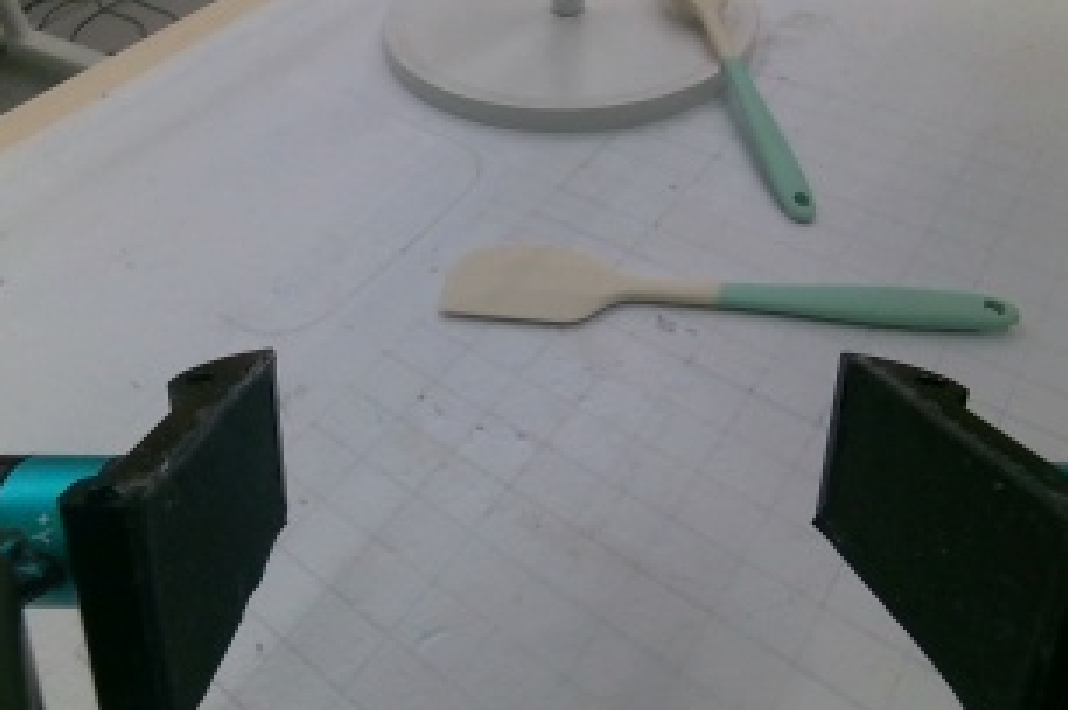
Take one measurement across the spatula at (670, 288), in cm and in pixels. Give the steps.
Actual size: about 19.8 cm
Opposite edges: (446, 284), (982, 294)
Size in pixels = sqrt((982 - 446)^2 + (294 - 284)^2) = 536 px
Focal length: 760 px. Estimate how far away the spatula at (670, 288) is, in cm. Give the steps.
Distance = focal length * actual size / size in pixels = 760 * 19.8 / 536 = 28.1 cm
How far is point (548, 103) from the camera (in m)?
0.367
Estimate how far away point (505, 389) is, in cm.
27.0
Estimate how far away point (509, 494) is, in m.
0.243
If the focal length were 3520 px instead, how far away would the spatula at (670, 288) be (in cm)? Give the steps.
Distance = focal length * actual size / size in pixels = 3520 * 19.8 / 536 = 130.0 cm
